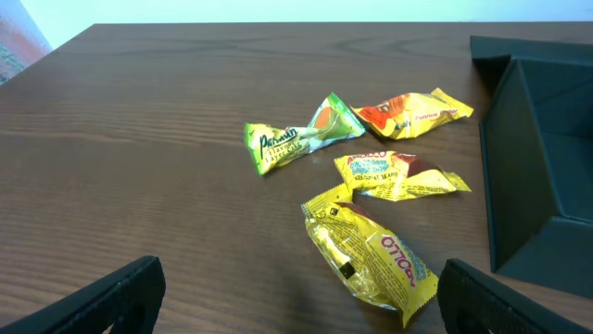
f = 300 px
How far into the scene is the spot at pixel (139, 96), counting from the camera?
42.3 centimeters
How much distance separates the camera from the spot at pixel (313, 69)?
44.4 centimeters
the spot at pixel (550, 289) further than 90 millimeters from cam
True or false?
true
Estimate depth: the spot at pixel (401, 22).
53.9 centimeters
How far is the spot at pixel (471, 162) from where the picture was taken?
29.8 centimeters
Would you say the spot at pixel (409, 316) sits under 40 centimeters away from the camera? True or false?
true
